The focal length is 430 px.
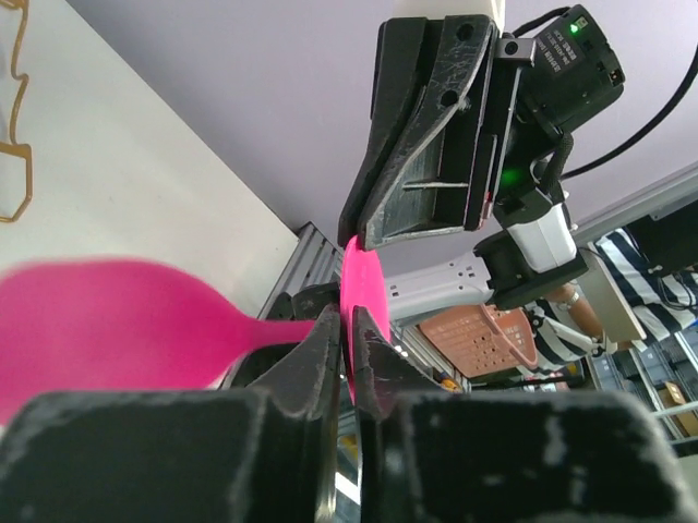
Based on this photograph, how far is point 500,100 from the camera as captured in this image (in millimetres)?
215

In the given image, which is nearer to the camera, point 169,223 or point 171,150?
point 169,223

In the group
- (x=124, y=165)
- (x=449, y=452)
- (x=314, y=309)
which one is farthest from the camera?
(x=124, y=165)

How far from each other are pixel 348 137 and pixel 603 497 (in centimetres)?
76.7

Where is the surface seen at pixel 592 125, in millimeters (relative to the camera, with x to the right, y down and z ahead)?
(378, -215, 661)

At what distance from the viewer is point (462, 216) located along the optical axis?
219 mm

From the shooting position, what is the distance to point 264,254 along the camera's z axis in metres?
0.725

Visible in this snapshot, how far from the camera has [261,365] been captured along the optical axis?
58.2 centimetres

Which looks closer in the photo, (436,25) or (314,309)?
(436,25)

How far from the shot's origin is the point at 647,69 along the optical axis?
606 millimetres

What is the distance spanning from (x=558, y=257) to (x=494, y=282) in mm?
88

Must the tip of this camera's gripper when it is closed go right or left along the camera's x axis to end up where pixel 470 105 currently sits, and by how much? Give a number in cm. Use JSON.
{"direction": "right", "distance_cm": 5.9}

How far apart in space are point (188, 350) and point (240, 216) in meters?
0.577

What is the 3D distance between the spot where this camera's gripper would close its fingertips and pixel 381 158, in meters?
0.072

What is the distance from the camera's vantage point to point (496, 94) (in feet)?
0.706

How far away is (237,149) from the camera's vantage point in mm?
802

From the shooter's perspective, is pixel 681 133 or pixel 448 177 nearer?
pixel 448 177

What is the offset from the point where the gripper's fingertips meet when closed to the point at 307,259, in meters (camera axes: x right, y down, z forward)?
(-0.083, -0.023, 0.657)

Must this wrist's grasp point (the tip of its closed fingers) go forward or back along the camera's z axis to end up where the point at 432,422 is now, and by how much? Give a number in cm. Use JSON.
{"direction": "back", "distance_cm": 11.2}

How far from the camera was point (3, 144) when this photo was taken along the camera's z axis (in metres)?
0.460

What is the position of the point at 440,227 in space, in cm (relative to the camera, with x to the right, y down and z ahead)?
(4.4, -1.8, 21.4)

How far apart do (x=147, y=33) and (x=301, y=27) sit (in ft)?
0.875

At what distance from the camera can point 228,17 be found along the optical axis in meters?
0.676

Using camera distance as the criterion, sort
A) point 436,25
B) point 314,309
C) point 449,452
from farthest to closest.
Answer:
point 314,309 → point 436,25 → point 449,452

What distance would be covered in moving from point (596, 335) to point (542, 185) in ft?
3.645

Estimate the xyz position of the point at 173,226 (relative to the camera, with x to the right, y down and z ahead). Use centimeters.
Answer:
(-25.3, -5.1, 60.1)

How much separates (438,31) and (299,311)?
0.406 meters
